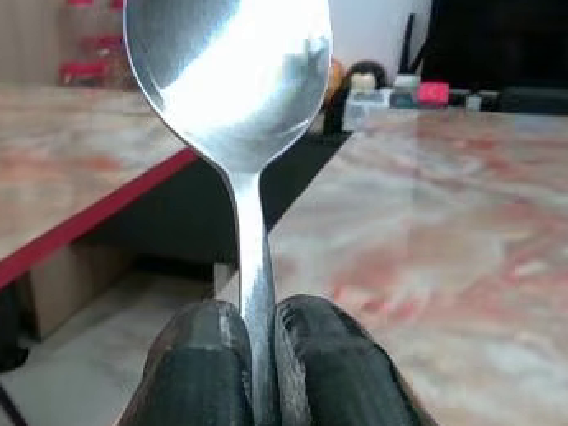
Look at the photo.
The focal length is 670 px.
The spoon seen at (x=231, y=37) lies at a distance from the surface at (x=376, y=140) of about 0.625 m.
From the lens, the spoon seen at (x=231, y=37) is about 0.131 m away.
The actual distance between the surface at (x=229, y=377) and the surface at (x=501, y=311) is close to 0.326 m.
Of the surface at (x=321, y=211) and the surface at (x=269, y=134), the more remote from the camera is the surface at (x=321, y=211).
